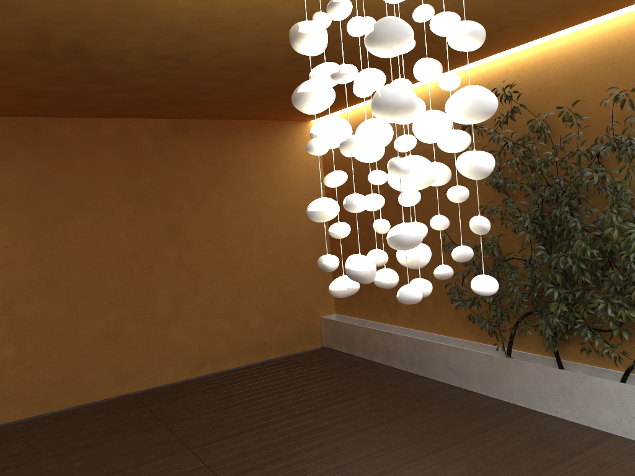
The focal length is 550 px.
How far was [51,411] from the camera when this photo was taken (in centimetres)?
562

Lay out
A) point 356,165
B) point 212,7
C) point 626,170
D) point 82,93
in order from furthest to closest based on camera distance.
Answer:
point 356,165
point 82,93
point 626,170
point 212,7

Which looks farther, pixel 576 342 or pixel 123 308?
pixel 123 308

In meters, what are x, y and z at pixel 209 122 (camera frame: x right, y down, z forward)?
(-1.28, -1.37, 6.52)

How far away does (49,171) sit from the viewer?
5622 mm

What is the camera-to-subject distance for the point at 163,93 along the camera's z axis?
5017 mm

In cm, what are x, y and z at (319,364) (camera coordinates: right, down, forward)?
(3, 149, 644)

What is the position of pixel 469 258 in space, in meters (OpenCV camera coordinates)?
(0.53, 0.07, 1.93)

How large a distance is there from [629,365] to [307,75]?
3461 mm

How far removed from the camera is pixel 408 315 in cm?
618

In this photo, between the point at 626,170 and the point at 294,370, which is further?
the point at 294,370

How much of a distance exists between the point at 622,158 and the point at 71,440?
4.86m

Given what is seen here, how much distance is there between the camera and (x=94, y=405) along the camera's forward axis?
5.69m

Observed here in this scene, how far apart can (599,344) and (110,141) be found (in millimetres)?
5087

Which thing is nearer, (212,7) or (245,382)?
(212,7)

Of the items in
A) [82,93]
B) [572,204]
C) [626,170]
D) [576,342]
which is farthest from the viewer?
[82,93]

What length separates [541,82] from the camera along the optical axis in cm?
447

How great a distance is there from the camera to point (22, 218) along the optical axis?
5488mm

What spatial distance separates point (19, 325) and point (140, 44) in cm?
335

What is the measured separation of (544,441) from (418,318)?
2.23 metres

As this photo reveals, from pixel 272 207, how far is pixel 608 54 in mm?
4109

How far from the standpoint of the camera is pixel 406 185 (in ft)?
5.76

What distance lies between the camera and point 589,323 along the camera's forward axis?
14.2 feet
